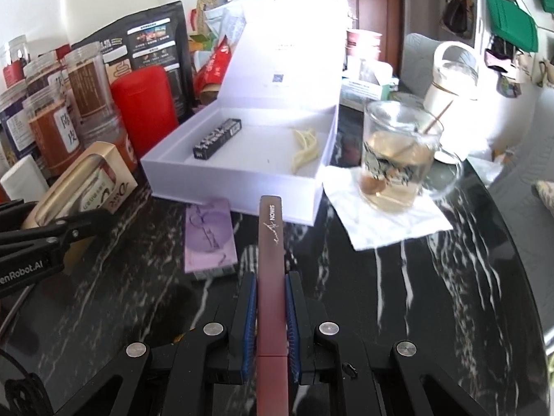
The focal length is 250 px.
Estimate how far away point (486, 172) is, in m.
0.327
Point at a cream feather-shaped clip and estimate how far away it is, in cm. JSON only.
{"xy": [305, 147], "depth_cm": 35.8}
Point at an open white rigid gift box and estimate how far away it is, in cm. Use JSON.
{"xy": [234, 182], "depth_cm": 26.6}
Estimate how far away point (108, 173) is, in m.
0.166
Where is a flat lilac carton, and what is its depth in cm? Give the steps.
Position in the image: (207, 240)
Endpoints: (184, 239), (234, 232)
Apparent size = √((234 - 184)² + (239 - 232)²) = 50 px
Physical size ≈ 5.1 cm
Depth = focal length · physical size / apparent size = 250 · 5.1 / 50 = 25.5 cm
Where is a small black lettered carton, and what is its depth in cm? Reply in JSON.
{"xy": [218, 139], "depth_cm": 39.0}
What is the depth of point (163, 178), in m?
0.299
